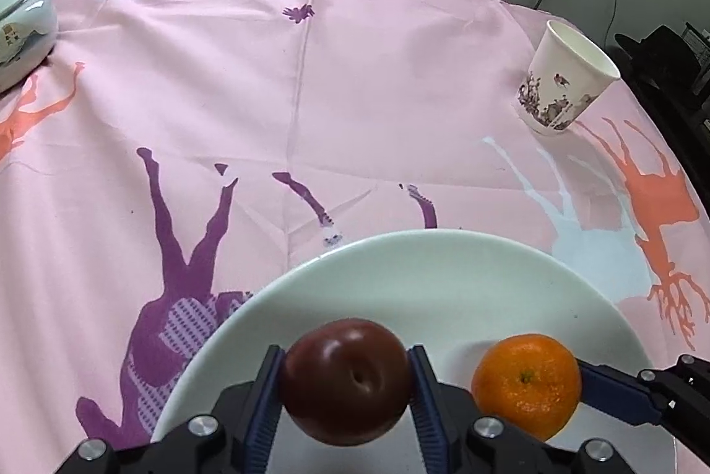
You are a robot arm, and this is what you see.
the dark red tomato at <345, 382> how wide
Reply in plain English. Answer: 38 mm wide.
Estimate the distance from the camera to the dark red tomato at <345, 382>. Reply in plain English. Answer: Estimated at 97 mm.
